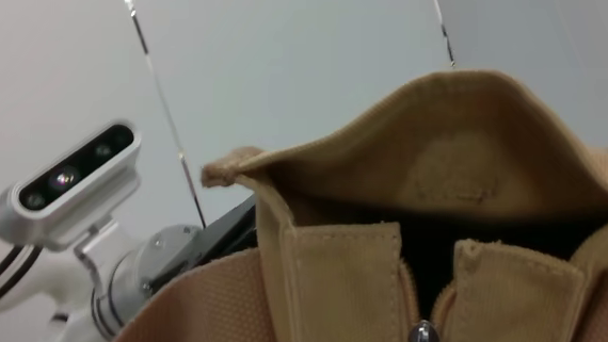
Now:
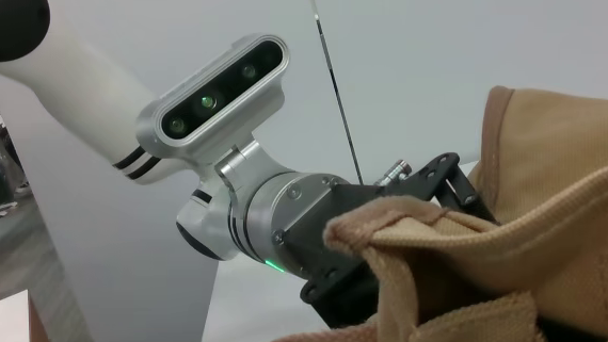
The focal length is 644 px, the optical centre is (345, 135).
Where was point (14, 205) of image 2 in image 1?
out of view
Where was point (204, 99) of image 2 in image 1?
[60, 176]
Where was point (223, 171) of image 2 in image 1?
[83, 250]
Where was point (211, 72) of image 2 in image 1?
[68, 150]
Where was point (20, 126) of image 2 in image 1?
out of view
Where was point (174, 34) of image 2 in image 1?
[22, 147]
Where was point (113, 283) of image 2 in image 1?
out of view
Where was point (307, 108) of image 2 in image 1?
[168, 215]
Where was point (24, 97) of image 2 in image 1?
out of view
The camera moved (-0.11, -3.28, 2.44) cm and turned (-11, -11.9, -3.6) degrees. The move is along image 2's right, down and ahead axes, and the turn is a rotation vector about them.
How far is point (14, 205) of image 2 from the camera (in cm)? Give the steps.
Match in image 1: out of view, so can't triangulate
Estimated depth: about 348.2 cm
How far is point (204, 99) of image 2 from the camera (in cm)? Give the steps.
Match in image 1: (60, 176)
Lens distortion: small
Corrected for the turn = (60, 176) rotated by (11, 11.9, 3.6) degrees = (209, 40)
Parallax in y = 40 - 99 = -59 px
Pixels from centre = 40 - 135 = -95 px
Depth = (focal length * move down - pixels from centre * move ahead) / parallax = (644 * (-3.28) - (-95) * 2.44) / (-59) = (-2112.32 - (-231.8)) / (-59) = -1880.52 / (-59) = 31.9 cm
